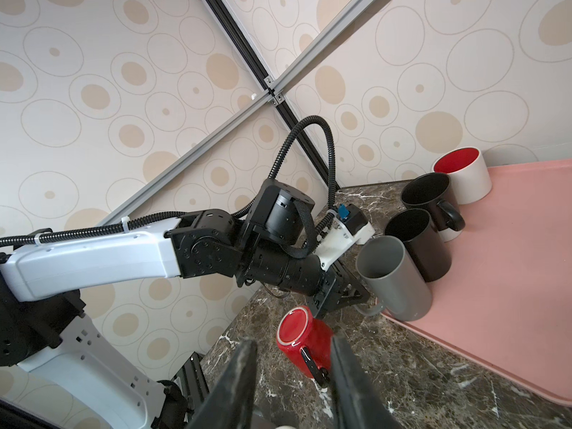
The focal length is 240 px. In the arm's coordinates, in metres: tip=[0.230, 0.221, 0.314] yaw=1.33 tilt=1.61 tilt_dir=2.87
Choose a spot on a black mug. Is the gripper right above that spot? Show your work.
Black mug: pixel (411, 227)
Going straight down, the gripper lands: below the picture
Offset right in the picture: about 0.117 m
Offset up in the picture: about 0.328 m
Picture right, in the arm's axes = (cos(yaw), sin(yaw)) = (cos(1.33), sin(1.33)) = (0.238, 0.971)
Picture up, in the arm's axes = (-sin(yaw), cos(yaw)) = (-0.971, 0.238)
Move = offset right * picture right + offset up * picture up = 0.117 * (0.238, 0.971) + 0.328 * (-0.971, 0.238) = (-0.291, 0.192) m
Goal = tip + move = (0.230, 0.221) + (-0.291, 0.192) = (-0.061, 0.413) m
Length of the move = sqrt((-0.291)^2 + 0.192^2) = 0.349 m
Lined up (within 0.02 m)? 0.349 >= 0.02, so no
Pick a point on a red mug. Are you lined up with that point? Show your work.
Red mug: pixel (304, 334)
Going straight down, the gripper lands: below the picture
Offset right in the picture: about -0.125 m
Offset up in the picture: about 0.224 m
Picture right, in the arm's axes = (cos(yaw), sin(yaw)) = (cos(1.33), sin(1.33)) = (0.238, 0.971)
Picture up, in the arm's axes = (-sin(yaw), cos(yaw)) = (-0.971, 0.238)
Move = offset right * picture right + offset up * picture up = -0.125 * (0.238, 0.971) + 0.224 * (-0.971, 0.238) = (-0.247, -0.068) m
Goal = tip + move = (0.230, 0.221) + (-0.247, -0.068) = (-0.017, 0.153) m
Length of the move = sqrt((-0.247)^2 + (-0.068)^2) = 0.256 m
Lined up (within 0.02 m)? 0.256 >= 0.02, so no
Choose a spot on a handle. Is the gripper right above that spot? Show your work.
Handle: pixel (454, 218)
Going straight down, the gripper lands: below the picture
Offset right in the picture: about 0.172 m
Offset up in the picture: about 0.284 m
Picture right, in the arm's axes = (cos(yaw), sin(yaw)) = (cos(1.33), sin(1.33)) = (0.238, 0.971)
Picture up, in the arm's axes = (-sin(yaw), cos(yaw)) = (-0.971, 0.238)
Move = offset right * picture right + offset up * picture up = 0.172 * (0.238, 0.971) + 0.284 * (-0.971, 0.238) = (-0.235, 0.235) m
Goal = tip + move = (0.230, 0.221) + (-0.235, 0.235) = (-0.005, 0.456) m
Length of the move = sqrt((-0.235)^2 + 0.235^2) = 0.332 m
Lined up (within 0.02 m)? 0.332 >= 0.02, so no
